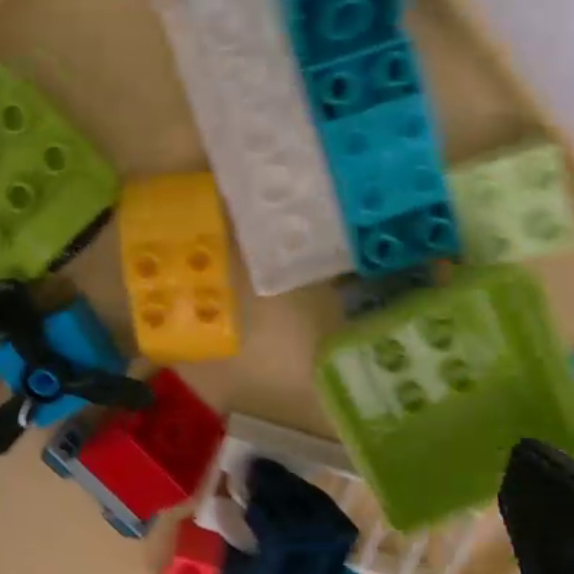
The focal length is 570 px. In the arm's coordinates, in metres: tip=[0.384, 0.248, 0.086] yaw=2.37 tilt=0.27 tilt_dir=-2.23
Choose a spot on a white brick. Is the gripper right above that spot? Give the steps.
White brick: pixel (256, 120)
Where the gripper would land: (242, 325)
Offset right in the image ≈ 0.004 m
Offset up in the image ≈ 0.064 m
Image right, in the arm's axes = (cos(yaw), sin(yaw)) = (cos(2.37), sin(2.37)) = (-0.717, 0.697)
Image up, in the arm's axes = (-sin(yaw), cos(yaw)) = (-0.697, -0.717)
Move = offset right · image right + offset up · image up = 0.004 · (-0.717, 0.697) + 0.064 · (-0.697, -0.717) = (-0.047, -0.043) m
Target = tip + move = (0.384, 0.248) + (-0.047, -0.043) = (0.337, 0.205) m
Length of the move = √((-0.047)² + (-0.043)²) = 0.064 m
Lined up (within 0.02 m)? 0.064 ≥ 0.02, so no
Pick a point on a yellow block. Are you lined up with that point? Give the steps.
Yellow block: pixel (177, 266)
Where the gripper would land: (242, 325)
Offset right in the image ≈ -0.020 m
Offset up in the image ≈ 0.020 m
Image right, in the arm's axes = (cos(yaw), sin(yaw)) = (cos(2.37), sin(2.37)) = (-0.717, 0.697)
Image up, in the arm's axes = (-sin(yaw), cos(yaw)) = (-0.697, -0.717)
Move = offset right · image right + offset up · image up = -0.020 · (-0.717, 0.697) + 0.020 · (-0.697, -0.717) = (0.000, -0.028) m
Target = tip + move = (0.384, 0.248) + (0.000, -0.028) = (0.384, 0.220) m
Length of the move = √(0.000² + (-0.028)²) = 0.028 m
Lined up (within 0.02 m)? 0.028 ≥ 0.02, so no
